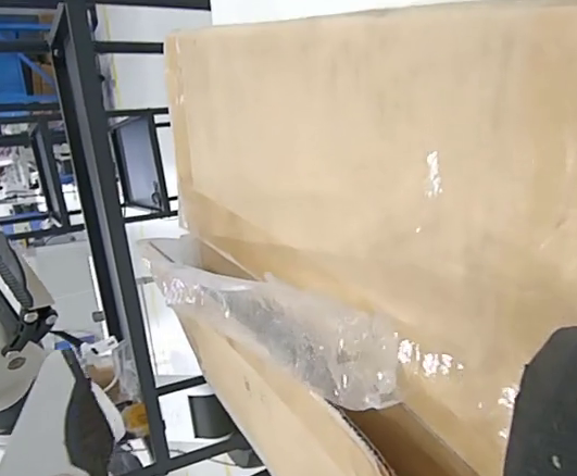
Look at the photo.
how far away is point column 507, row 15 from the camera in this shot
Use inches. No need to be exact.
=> 4 in.
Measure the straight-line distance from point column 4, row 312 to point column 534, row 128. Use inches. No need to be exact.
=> 14 in.
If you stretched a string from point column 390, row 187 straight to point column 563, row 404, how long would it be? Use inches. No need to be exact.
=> 3 in.
